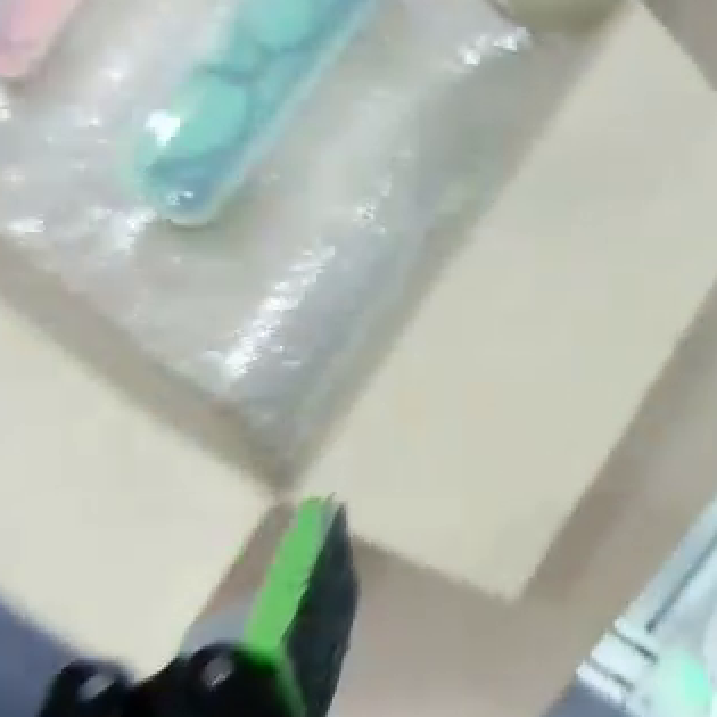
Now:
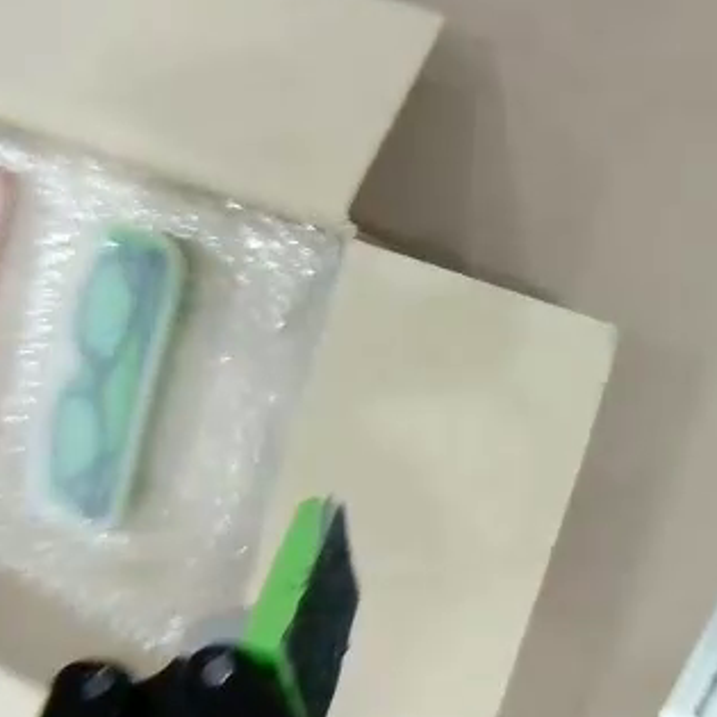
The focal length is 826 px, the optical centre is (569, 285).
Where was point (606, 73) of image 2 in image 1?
out of view
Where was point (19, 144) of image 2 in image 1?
out of view
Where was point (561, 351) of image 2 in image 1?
out of view
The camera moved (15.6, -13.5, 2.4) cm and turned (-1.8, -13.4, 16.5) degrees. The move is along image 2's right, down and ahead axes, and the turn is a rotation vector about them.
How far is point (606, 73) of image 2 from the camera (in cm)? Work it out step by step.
Same point in image 1: out of view, so can't triangulate
Depth ≈ 41.5 cm
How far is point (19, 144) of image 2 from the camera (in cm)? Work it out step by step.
Same point in image 1: out of view, so can't triangulate
Depth ≈ 39.5 cm
